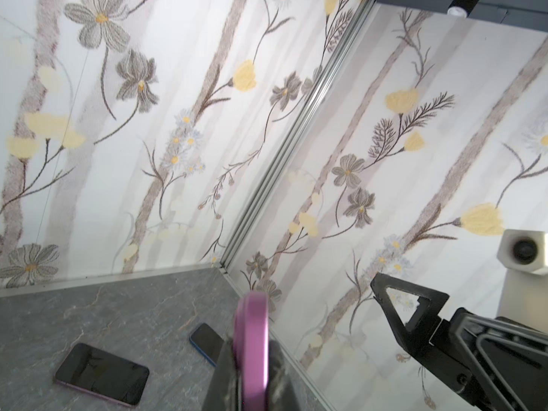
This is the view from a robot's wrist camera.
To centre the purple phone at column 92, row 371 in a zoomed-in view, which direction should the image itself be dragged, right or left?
right
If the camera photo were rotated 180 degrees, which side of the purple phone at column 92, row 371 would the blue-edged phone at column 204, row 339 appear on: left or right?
left
